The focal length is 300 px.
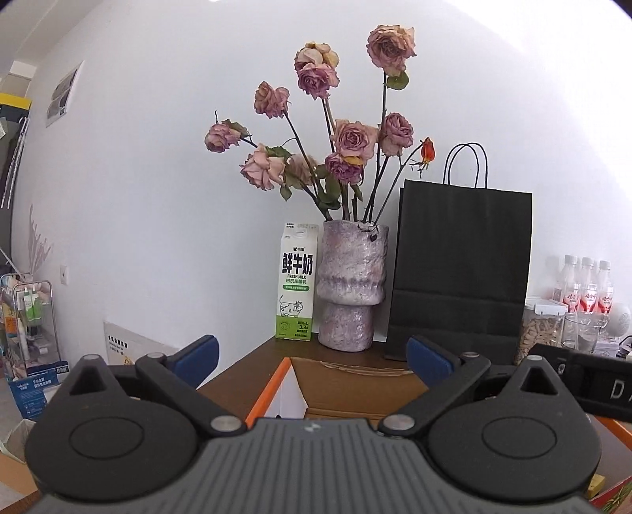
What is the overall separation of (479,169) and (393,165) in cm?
19.2

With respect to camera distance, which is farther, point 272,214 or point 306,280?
point 272,214

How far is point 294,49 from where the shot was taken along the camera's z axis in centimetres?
63.4

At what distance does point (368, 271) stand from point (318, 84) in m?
0.32

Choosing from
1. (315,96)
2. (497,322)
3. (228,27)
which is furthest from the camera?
(228,27)

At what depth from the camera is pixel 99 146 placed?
2.897ft

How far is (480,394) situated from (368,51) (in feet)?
1.36

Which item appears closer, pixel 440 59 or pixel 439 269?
pixel 439 269

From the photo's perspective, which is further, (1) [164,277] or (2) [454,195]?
(1) [164,277]

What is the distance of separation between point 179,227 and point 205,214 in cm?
10.4

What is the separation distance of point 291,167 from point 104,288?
889 mm

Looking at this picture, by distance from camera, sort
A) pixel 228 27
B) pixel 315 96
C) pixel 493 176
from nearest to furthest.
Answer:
1. pixel 315 96
2. pixel 493 176
3. pixel 228 27

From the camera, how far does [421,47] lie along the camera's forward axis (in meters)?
0.54

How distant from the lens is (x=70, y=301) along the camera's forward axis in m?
1.01

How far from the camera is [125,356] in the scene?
0.89 metres

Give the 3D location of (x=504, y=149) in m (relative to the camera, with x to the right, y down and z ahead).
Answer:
(0.422, -0.255, 0.517)

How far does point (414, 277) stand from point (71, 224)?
1344mm

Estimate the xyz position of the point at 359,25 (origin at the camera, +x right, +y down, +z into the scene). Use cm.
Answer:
(12.0, -62.2, 57.8)

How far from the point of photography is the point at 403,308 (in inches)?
19.72

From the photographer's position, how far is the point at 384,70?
0.36 m

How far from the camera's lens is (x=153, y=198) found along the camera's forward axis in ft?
2.62

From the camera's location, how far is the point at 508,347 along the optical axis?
44.0 centimetres

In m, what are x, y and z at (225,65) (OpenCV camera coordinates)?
(-0.258, -0.585, 0.695)
